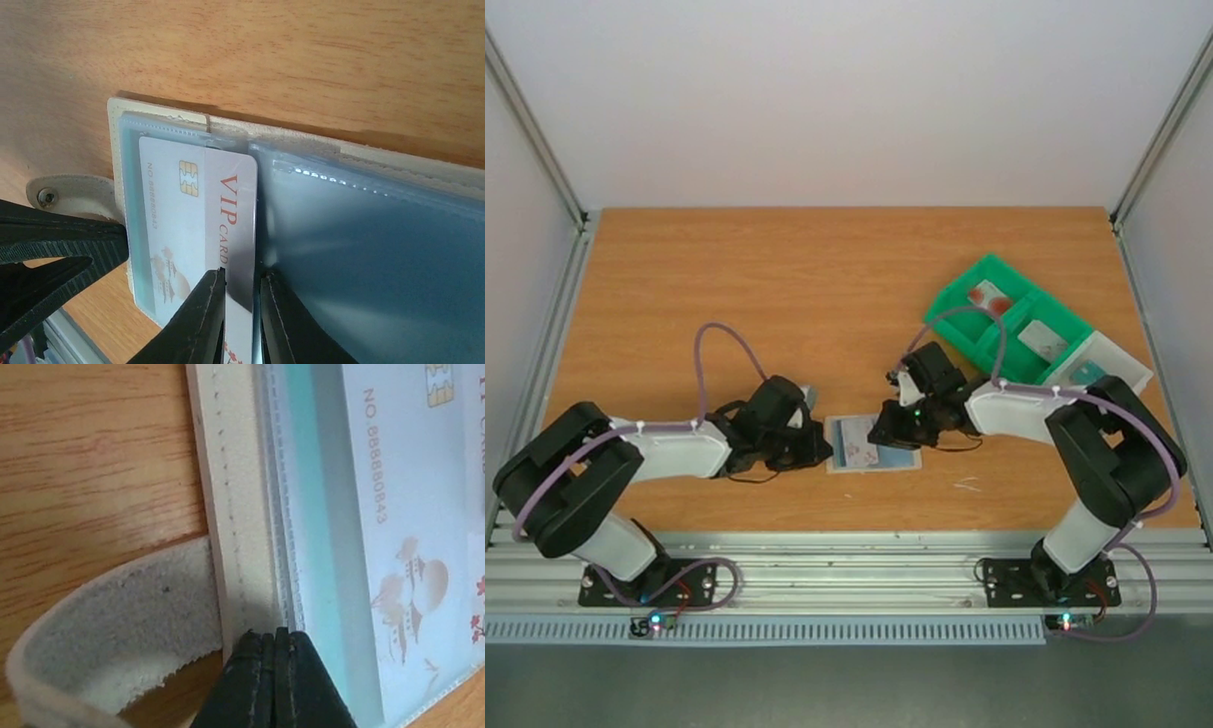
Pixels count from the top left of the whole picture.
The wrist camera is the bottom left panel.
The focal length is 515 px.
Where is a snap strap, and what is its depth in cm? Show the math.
Location: (103, 627)
Edges: (16, 701), (196, 658)
Span in the image = sqrt((196 - 16)**2 + (701 - 658)**2) = 185 px
Physical span ~ 2.9 cm
Depth = focal length * physical span / span in the image = 515 * 2.9 / 185 = 8.1 cm
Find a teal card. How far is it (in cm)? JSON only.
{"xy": [309, 495], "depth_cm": 9.4}
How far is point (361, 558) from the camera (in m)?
0.103
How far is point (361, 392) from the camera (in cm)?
9.7
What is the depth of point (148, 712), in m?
0.087
